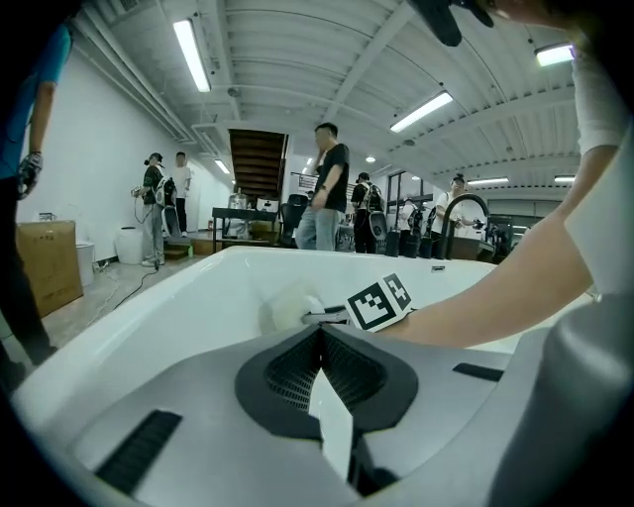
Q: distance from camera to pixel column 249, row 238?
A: 256.2 cm
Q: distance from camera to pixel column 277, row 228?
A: 263.2 cm
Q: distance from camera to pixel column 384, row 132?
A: 236.0 cm
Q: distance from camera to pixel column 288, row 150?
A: 274.2 cm
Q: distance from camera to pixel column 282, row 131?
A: 241.9 cm
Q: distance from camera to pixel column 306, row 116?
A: 221.4 cm
